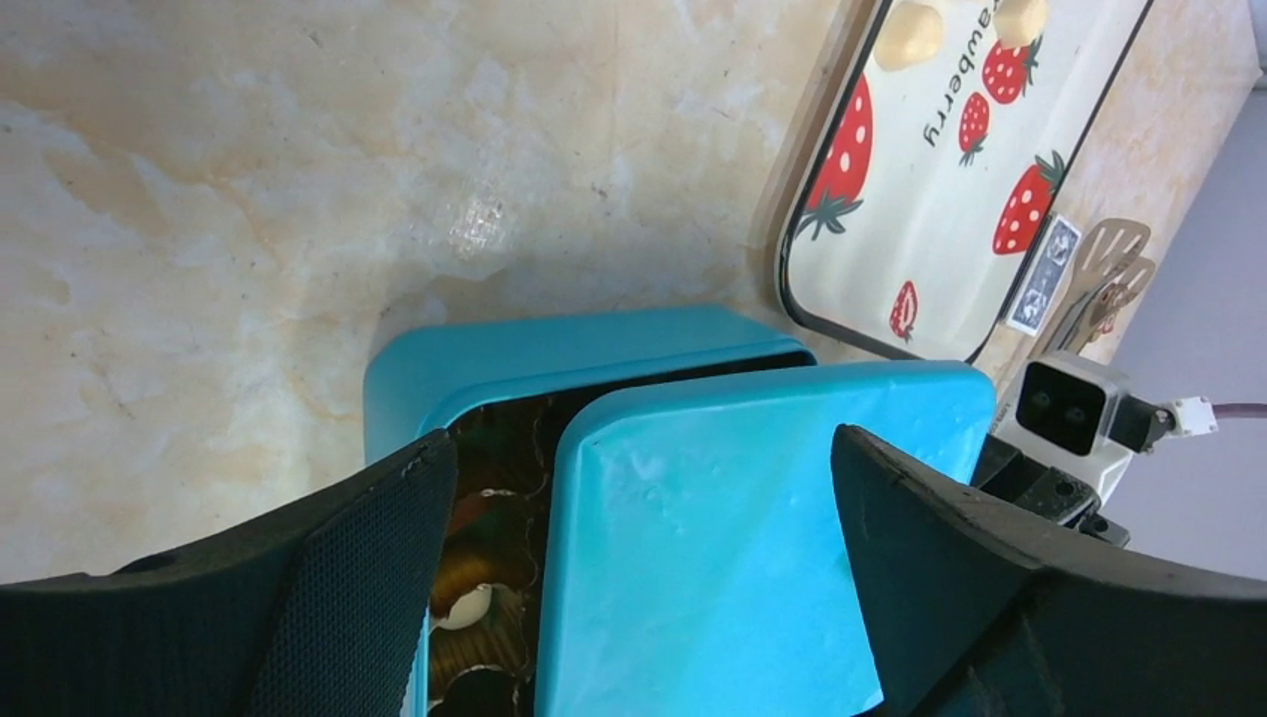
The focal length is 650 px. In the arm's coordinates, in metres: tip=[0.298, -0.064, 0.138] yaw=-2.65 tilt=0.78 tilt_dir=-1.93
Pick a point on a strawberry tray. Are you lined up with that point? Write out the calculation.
Strawberry tray: at (956, 130)
Spot straight below the gripper: (446, 310)
Error right in the picture ≈ 0.319 m
Error up in the picture ≈ 0.055 m
Picture right, in the arm's axes = (cos(yaw), sin(yaw)) = (cos(-2.65), sin(-2.65)) = (-0.882, -0.472)
Picture up, in the arm's axes = (-sin(yaw), cos(yaw)) = (0.472, -0.882)
Move = error right × picture right + error up × picture up = 0.319 × (-0.882, -0.472) + 0.055 × (0.472, -0.882) = (-0.255, -0.199) m
Target = tip + move = (0.298, -0.064) + (-0.255, -0.199) = (0.043, -0.263) m
Distance to move = √((-0.255)² + (-0.199)²) = 0.323 m
Lined up (within 0.02 m)? 0.323 ≥ 0.02, so no
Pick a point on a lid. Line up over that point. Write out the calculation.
Lid: at (701, 619)
Spot straight below the gripper: (446, 310)
Error right in the picture ≈ 0.049 m
Error up in the picture ≈ -0.104 m
Picture right, in the arm's axes = (cos(yaw), sin(yaw)) = (cos(-2.65), sin(-2.65)) = (-0.882, -0.472)
Picture up, in the arm's axes = (-sin(yaw), cos(yaw)) = (0.472, -0.882)
Move = error right × picture right + error up × picture up = 0.049 × (-0.882, -0.472) + (-0.104) × (0.472, -0.882) = (-0.092, 0.069) m
Target = tip + move = (0.298, -0.064) + (-0.092, 0.069) = (0.206, 0.005) m
Distance to move = √((-0.092)² + 0.069²) = 0.115 m
Lined up to begin with (within 0.02 m)? 0.115 ≥ 0.02, so no
